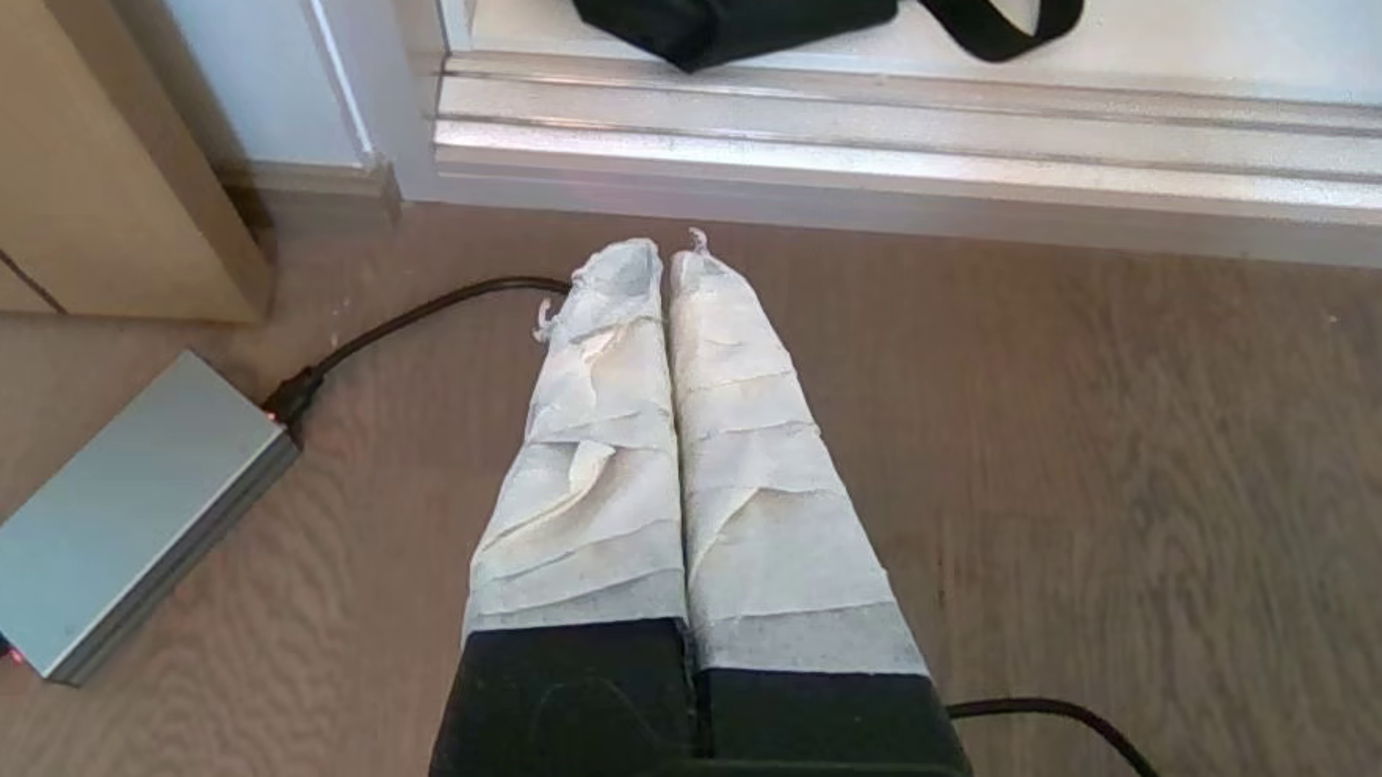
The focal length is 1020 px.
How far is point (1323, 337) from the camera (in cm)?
77.4
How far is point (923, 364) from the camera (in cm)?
77.6
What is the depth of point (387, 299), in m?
0.809
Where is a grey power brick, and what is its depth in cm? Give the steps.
Pixel: (121, 519)
Endpoints: (4, 641), (246, 398)
Span in pixels = sqrt((246 - 4)^2 + (641 - 398)^2) = 343 px
Physical span ≈ 21.7 cm
Distance from the camera = focal length * physical span / span in pixels = 1020 * 21.7 / 343 = 64.5 cm
